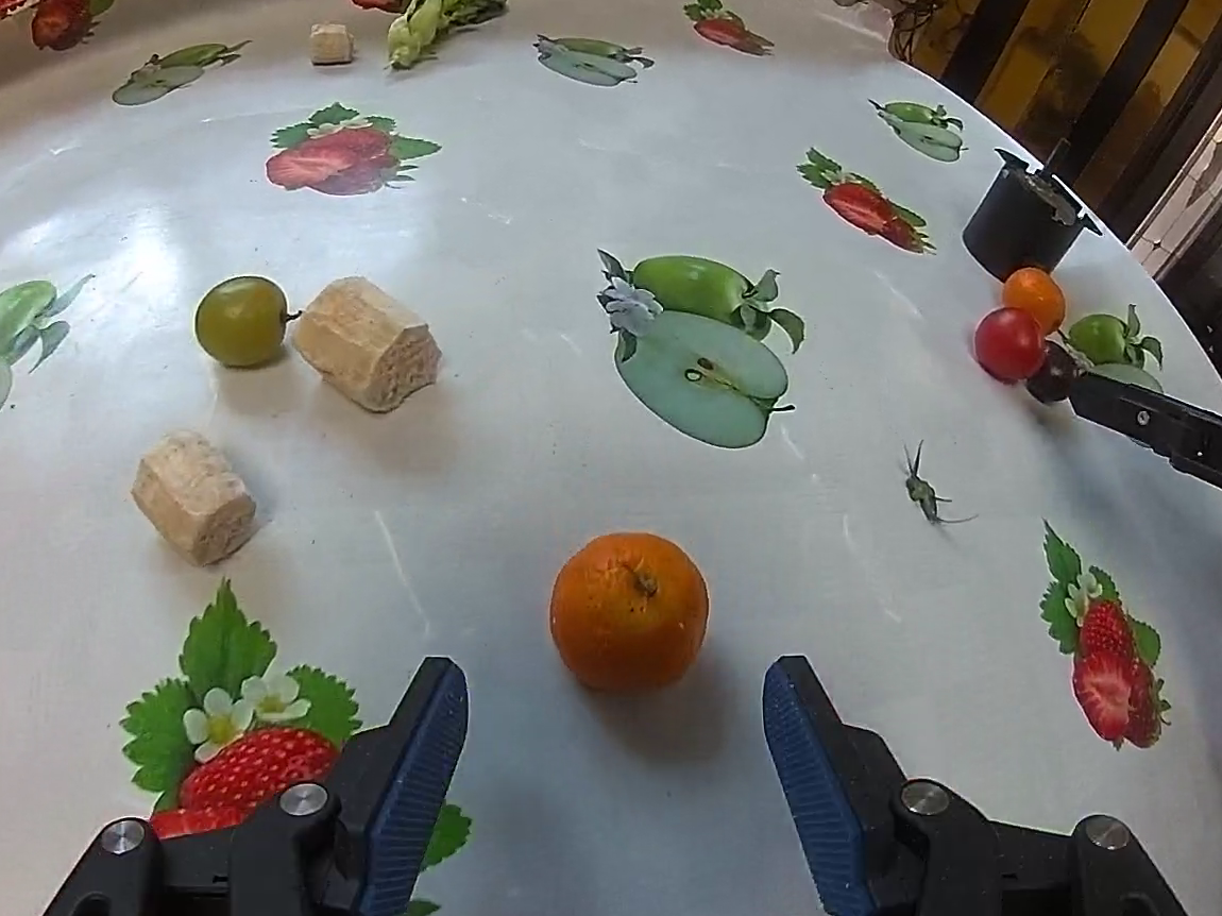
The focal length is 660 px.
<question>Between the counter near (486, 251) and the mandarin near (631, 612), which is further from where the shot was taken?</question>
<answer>The counter</answer>
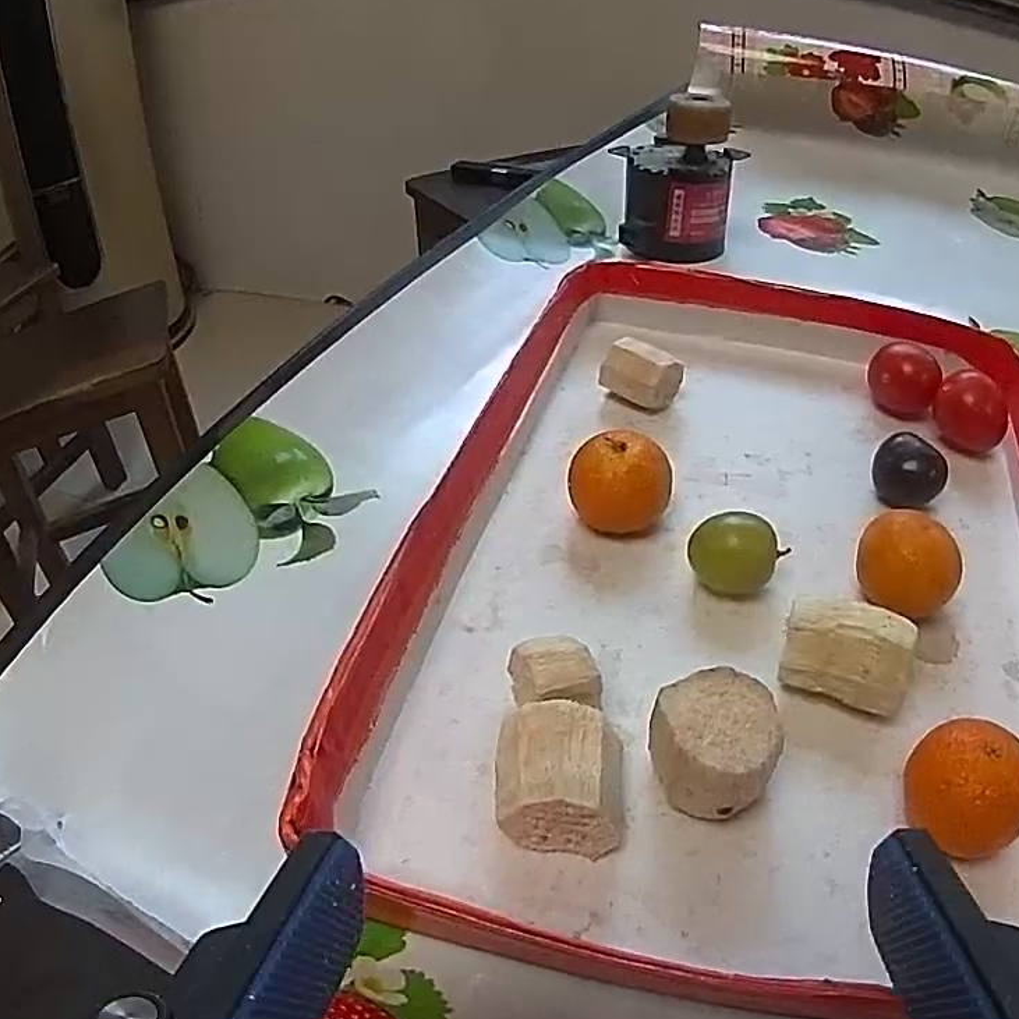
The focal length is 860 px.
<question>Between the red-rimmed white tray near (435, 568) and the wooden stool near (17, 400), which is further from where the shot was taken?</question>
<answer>The wooden stool</answer>
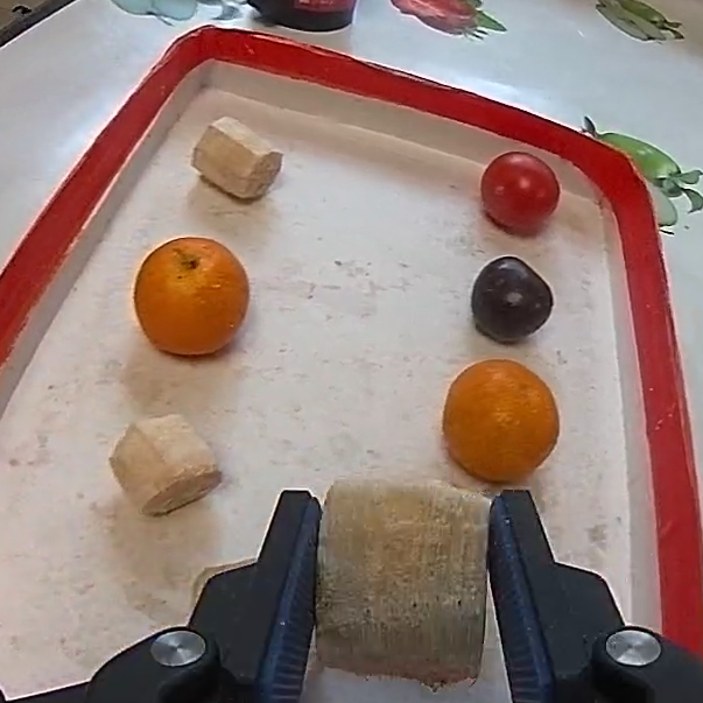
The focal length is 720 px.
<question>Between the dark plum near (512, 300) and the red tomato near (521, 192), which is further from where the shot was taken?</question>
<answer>The red tomato</answer>
